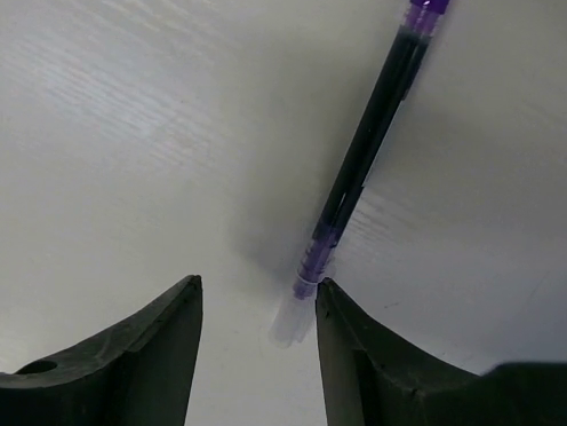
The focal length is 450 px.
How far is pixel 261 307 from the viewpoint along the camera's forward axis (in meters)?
0.192

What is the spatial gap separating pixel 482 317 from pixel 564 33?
4.23 inches

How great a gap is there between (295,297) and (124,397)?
11.6 cm

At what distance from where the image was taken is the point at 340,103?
5.45 inches

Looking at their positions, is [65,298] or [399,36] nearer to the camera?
[399,36]

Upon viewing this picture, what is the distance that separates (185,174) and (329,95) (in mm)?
57

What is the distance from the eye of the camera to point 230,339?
20.6 centimetres

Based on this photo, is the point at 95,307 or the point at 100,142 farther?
the point at 95,307

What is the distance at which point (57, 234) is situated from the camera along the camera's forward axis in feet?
0.598

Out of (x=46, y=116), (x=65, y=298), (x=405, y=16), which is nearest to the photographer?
(x=405, y=16)

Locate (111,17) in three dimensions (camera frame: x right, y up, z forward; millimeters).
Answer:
(-51, 57, 132)

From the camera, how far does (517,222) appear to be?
154 millimetres

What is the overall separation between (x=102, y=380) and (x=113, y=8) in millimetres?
109

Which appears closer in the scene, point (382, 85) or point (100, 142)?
point (382, 85)

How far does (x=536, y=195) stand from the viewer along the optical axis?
14.7 cm

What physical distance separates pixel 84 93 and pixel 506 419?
15.0cm

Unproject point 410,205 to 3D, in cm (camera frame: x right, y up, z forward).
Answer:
(4.4, 0.2, 15.5)

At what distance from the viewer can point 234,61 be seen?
5.31 inches

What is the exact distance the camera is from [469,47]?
0.125 m

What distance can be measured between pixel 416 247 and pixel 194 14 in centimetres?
10.7

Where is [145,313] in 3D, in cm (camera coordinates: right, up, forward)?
(-3.3, -2.4, 10.7)

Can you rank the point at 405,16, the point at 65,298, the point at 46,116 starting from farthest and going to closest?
the point at 65,298
the point at 46,116
the point at 405,16

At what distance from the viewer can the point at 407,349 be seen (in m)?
0.086
